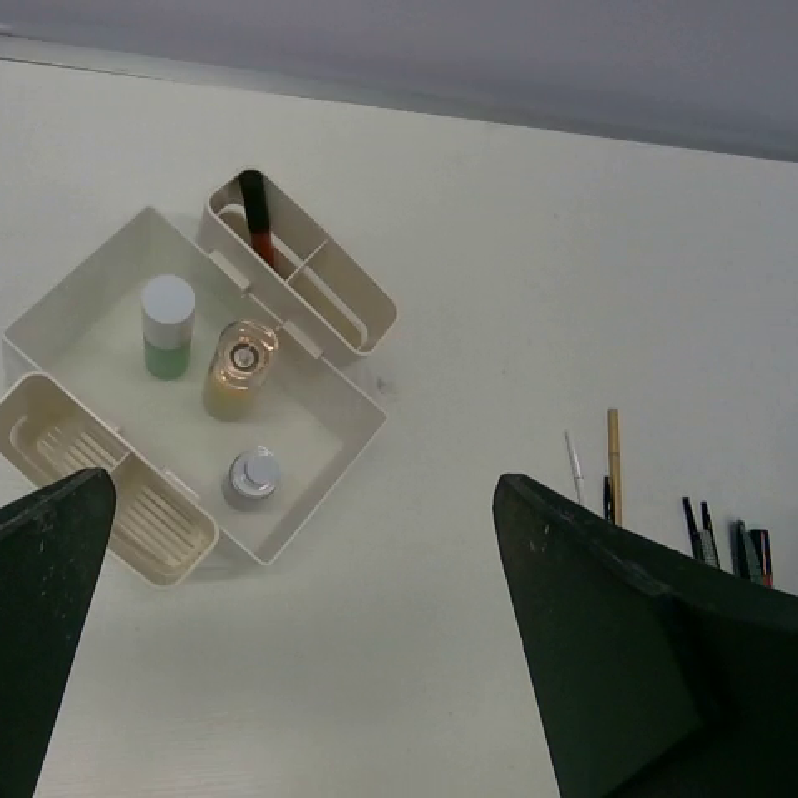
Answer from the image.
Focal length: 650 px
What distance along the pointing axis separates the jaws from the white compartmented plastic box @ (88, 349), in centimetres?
24.2 centimetres.
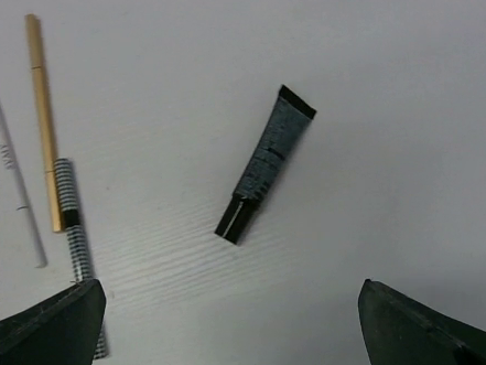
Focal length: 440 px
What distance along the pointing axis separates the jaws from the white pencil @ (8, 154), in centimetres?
14.1 centimetres.
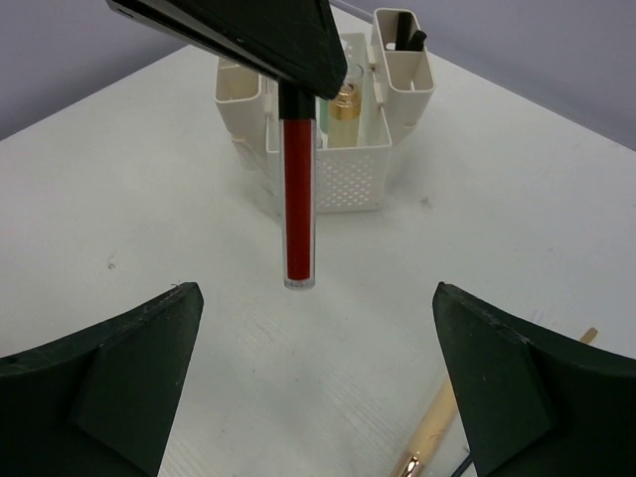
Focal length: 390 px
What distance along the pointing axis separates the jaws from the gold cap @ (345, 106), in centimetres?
29.7 centimetres.
